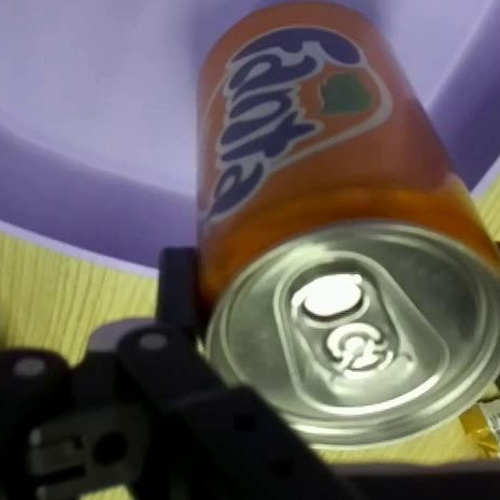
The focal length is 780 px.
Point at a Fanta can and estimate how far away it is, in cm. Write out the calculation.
Position in the image: (356, 301)
Endpoints: (199, 236), (474, 210)
Apparent size = sqrt((474 - 199)^2 + (236 - 210)^2) = 276 px
Actual size ≈ 5.1 cm
Distance from the camera = focal length * actual size / apparent size = 780 * 5.1 / 276 = 14.4 cm
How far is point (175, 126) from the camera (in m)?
0.24
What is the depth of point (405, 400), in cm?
14.7
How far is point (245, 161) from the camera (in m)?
0.16
